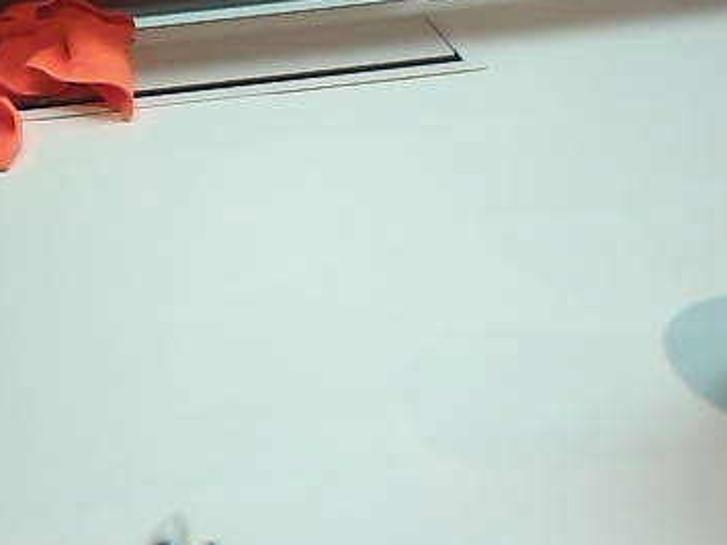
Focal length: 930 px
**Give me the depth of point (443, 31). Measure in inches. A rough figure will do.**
Roughly 26 in.

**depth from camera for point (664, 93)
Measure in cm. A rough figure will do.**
That's 56 cm.

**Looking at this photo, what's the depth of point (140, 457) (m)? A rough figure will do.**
0.32 m.

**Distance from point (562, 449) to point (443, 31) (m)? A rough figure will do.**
0.41 m or so.

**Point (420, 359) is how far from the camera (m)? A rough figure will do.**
It's 0.36 m away.

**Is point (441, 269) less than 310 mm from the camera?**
No.

